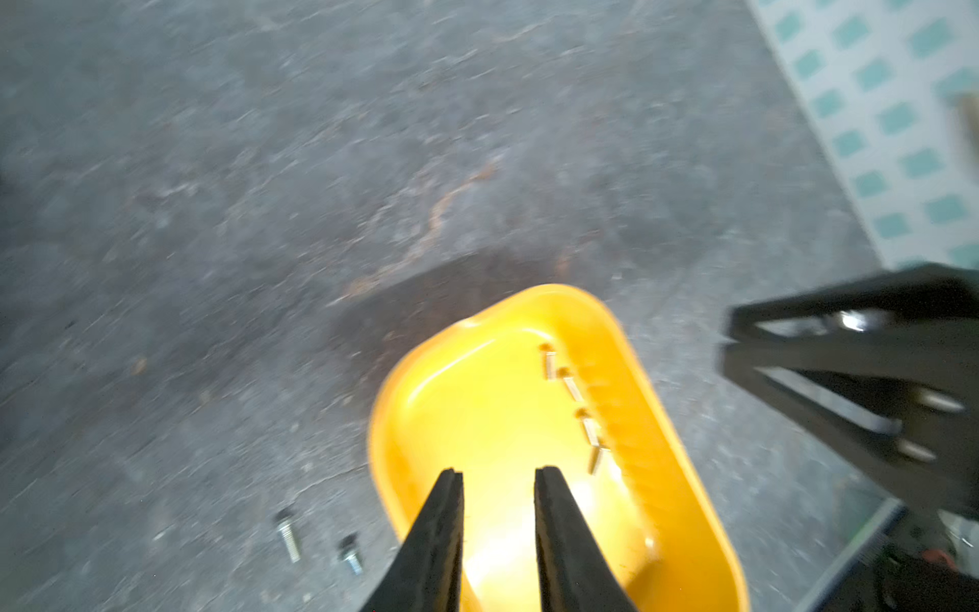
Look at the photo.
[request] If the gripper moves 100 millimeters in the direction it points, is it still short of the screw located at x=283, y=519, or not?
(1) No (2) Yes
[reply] (1)
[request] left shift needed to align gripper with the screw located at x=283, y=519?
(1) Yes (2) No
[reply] (1)
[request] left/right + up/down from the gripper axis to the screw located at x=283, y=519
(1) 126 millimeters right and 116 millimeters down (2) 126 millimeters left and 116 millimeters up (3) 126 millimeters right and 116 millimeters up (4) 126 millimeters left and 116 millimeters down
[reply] (4)
